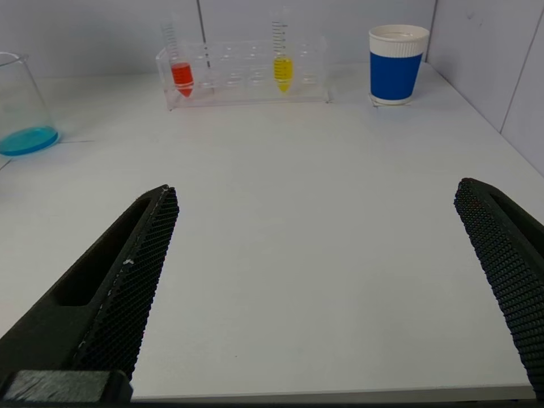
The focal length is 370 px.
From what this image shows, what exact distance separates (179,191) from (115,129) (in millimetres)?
196

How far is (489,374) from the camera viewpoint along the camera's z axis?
20.6 cm

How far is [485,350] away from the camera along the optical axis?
0.716 feet

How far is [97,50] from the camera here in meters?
0.675

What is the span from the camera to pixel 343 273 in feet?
0.907

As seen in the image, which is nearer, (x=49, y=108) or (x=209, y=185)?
(x=209, y=185)

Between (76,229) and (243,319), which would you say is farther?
(76,229)

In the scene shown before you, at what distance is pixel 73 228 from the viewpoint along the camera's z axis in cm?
34.4

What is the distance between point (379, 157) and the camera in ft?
1.336

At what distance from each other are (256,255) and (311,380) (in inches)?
4.38

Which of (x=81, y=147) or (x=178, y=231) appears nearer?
(x=178, y=231)

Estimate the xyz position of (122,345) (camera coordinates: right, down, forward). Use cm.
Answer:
(-3.4, 3.2, 8.4)

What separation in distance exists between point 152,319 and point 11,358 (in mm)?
197

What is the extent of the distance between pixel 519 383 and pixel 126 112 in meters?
0.552

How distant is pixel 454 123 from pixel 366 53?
269 mm

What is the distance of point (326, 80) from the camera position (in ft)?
1.975

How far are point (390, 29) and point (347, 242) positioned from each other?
35.5 cm

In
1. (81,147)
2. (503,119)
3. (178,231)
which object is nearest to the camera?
(178,231)

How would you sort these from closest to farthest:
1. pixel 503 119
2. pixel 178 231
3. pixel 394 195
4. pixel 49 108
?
pixel 178 231
pixel 394 195
pixel 503 119
pixel 49 108

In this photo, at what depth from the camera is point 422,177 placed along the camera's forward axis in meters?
0.370

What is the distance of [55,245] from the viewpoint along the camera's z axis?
32.6cm

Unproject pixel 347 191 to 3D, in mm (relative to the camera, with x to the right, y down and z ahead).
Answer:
(75, -12, 360)

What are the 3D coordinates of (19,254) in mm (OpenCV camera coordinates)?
(-214, 43, 321)
